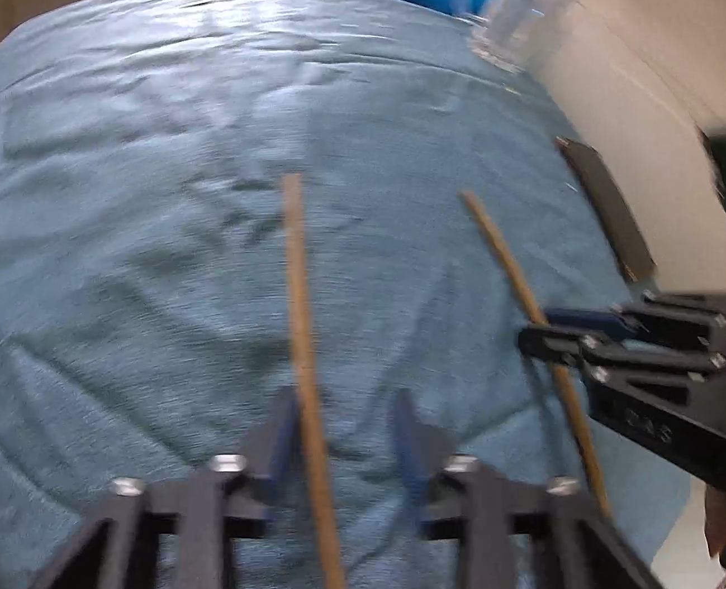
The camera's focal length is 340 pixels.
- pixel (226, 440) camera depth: 10.9 cm
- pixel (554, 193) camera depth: 25.0 cm
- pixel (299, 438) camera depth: 11.8 cm
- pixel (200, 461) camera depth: 10.3 cm
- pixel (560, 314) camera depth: 18.1 cm
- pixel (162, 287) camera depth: 12.2 cm
